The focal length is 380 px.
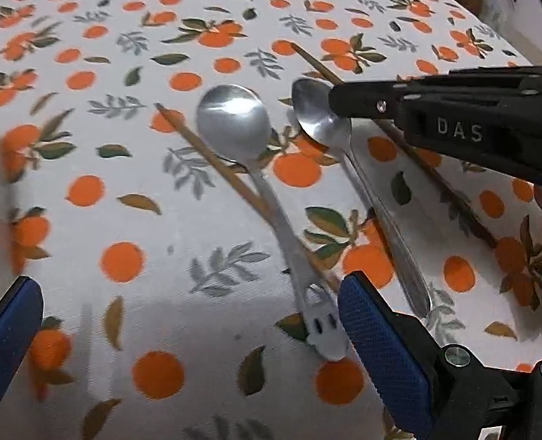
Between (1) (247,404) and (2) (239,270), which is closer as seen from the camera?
(1) (247,404)

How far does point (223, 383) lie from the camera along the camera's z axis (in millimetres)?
148

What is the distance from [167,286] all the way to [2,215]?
3.59 inches

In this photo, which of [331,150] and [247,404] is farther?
[331,150]

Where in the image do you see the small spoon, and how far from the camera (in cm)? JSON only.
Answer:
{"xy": [319, 112], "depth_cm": 21.1}

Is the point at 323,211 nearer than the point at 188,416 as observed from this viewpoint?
No

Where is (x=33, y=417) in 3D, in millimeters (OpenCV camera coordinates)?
(-88, 84, 117)

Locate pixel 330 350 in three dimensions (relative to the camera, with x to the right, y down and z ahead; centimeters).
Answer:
(2.8, 5.7, 16.1)

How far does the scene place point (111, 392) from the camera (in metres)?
0.138

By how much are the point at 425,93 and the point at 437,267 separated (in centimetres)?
9.3

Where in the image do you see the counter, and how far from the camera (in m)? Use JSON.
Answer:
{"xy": [167, 308], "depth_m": 0.162}

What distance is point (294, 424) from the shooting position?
0.143m

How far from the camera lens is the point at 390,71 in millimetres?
277

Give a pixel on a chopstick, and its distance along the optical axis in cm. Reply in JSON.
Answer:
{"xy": [217, 165], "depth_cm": 20.8}

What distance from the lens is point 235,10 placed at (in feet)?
0.994

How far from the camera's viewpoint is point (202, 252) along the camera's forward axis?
0.179 metres

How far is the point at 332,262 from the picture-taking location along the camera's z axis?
0.185m

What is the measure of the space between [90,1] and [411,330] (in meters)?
0.382

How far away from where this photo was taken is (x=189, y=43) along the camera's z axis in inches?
10.54

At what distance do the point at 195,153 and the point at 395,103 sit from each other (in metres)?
0.112
